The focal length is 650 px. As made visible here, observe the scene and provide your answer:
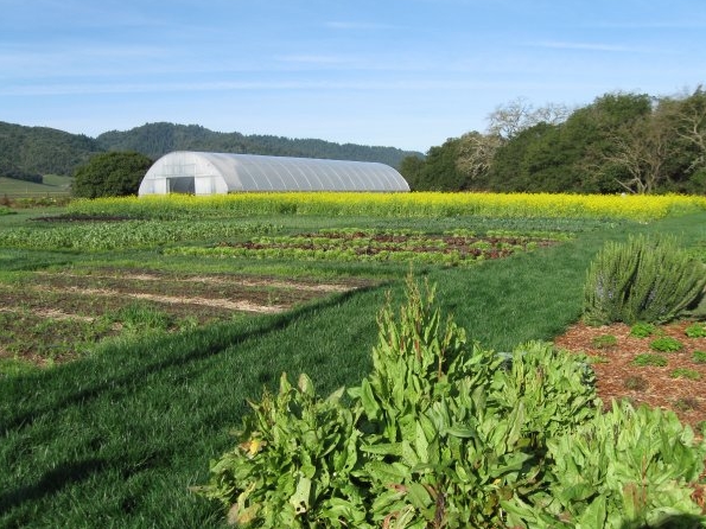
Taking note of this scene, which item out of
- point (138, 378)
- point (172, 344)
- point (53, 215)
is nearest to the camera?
point (138, 378)

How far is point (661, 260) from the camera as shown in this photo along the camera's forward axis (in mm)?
7700

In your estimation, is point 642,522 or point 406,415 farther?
point 406,415

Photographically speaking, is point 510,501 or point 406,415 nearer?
point 510,501

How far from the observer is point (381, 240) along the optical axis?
62.5ft

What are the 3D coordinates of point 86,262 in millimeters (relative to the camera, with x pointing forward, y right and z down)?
(14865, -6065, -41)

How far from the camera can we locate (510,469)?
7.62ft

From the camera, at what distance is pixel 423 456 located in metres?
2.37

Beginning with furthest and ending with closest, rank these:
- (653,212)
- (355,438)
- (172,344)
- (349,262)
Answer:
(653,212)
(349,262)
(172,344)
(355,438)

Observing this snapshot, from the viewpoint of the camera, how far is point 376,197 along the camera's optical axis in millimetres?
34271

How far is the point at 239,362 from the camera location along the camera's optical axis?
5.99 m

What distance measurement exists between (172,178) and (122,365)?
4208 centimetres

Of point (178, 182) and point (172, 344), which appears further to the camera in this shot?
point (178, 182)

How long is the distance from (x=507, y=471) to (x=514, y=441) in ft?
0.38

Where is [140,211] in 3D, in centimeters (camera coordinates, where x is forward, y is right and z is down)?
(3675, -1193, -297)

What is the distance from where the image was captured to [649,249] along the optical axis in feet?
25.6

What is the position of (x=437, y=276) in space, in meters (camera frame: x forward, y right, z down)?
(11.59, 1.49, 0.22)

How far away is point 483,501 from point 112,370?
4.22 m

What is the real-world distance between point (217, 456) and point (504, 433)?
2148 millimetres

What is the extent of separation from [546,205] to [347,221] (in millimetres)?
9956

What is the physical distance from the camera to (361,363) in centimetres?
601

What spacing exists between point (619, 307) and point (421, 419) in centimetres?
589

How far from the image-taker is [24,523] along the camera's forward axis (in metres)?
3.21
